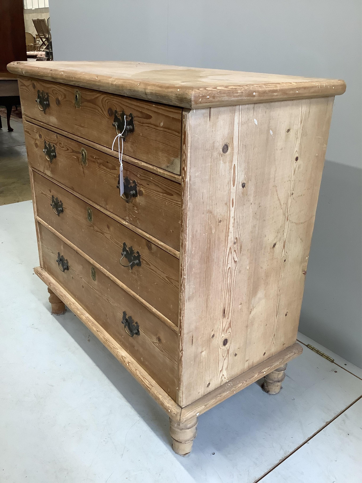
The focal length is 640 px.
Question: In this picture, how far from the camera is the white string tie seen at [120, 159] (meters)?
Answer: Estimated at 1.628 meters.

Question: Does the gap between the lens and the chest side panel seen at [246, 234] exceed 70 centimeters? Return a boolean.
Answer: True

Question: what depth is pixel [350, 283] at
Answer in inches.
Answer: About 82.5 inches from the camera.

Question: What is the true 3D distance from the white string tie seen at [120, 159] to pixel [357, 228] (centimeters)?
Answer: The distance is about 83.0 centimeters.

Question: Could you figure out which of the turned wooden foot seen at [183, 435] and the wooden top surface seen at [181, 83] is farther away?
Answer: The turned wooden foot is the more distant one.

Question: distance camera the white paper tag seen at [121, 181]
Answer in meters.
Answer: Approximately 1.643 meters.

